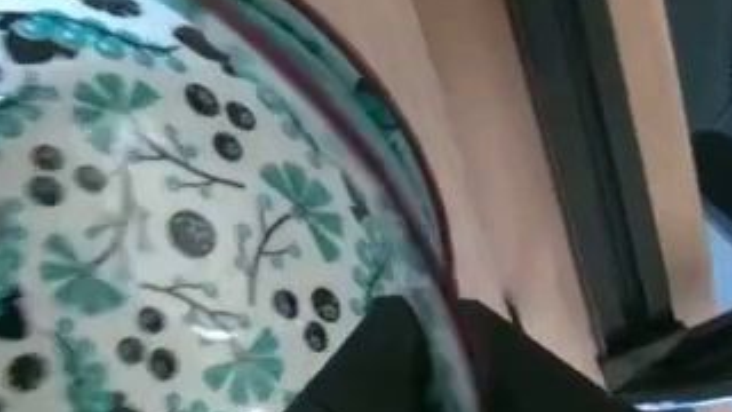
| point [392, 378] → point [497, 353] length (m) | 0.014 |
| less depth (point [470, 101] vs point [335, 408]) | point [335, 408] |
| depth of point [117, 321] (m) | 0.141 |
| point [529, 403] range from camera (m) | 0.072 |
